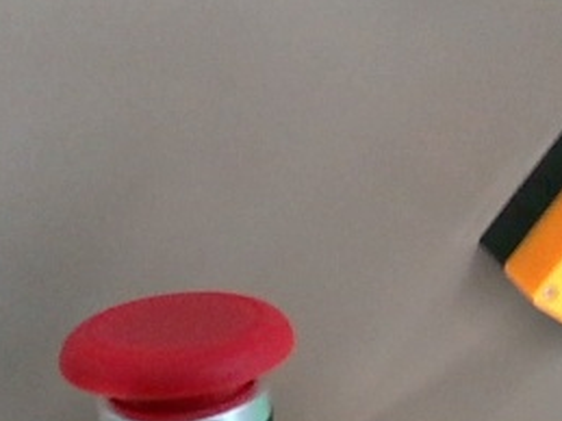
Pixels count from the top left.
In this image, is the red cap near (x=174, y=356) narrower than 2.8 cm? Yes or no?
No.
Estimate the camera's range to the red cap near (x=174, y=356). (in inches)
5.5
